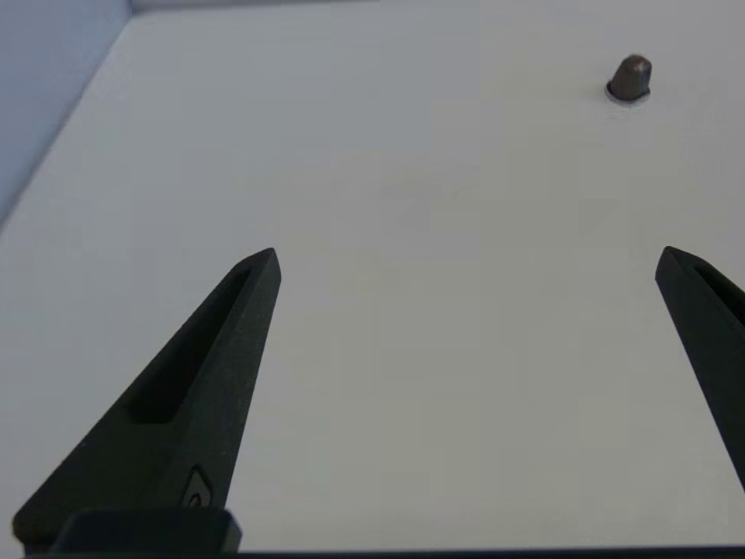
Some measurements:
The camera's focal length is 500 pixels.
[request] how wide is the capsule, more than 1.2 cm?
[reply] yes
